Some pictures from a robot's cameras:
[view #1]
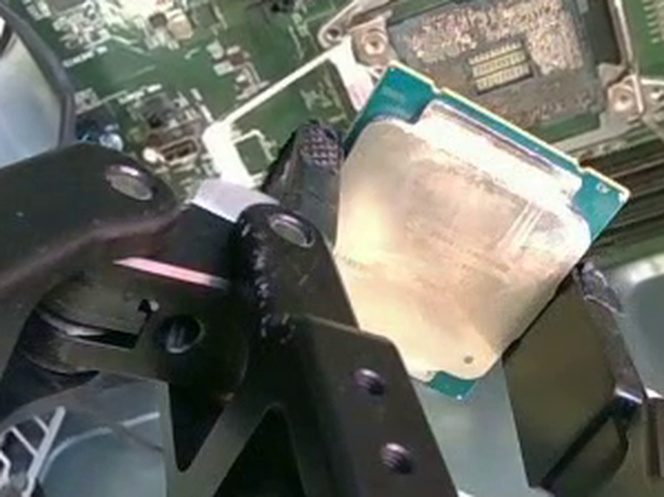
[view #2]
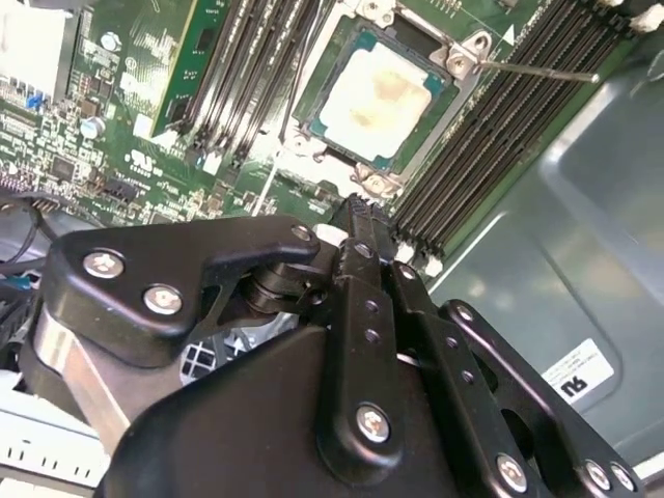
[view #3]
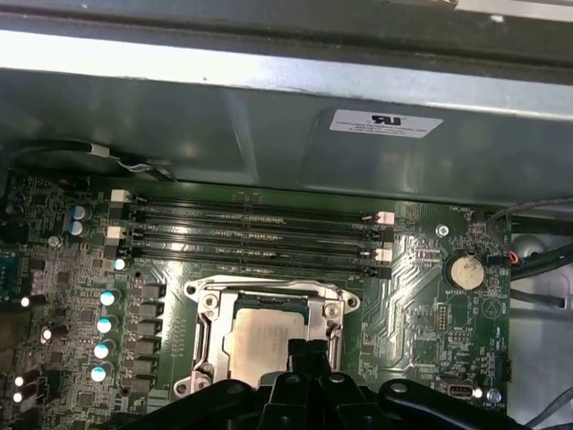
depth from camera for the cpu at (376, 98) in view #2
~194 millimetres

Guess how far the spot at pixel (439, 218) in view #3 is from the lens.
~215 millimetres

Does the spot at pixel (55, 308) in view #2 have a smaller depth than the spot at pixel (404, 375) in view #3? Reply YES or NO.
YES

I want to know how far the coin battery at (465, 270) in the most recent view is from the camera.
~206 millimetres

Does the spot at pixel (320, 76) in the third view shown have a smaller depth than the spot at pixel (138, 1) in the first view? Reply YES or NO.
YES

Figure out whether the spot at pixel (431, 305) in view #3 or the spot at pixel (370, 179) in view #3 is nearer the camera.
the spot at pixel (370, 179) in view #3

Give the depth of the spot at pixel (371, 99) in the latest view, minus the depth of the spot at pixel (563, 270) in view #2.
-109 millimetres

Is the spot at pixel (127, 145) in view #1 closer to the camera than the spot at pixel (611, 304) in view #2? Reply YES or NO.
NO

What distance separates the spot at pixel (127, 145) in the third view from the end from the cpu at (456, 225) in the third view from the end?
~199 millimetres

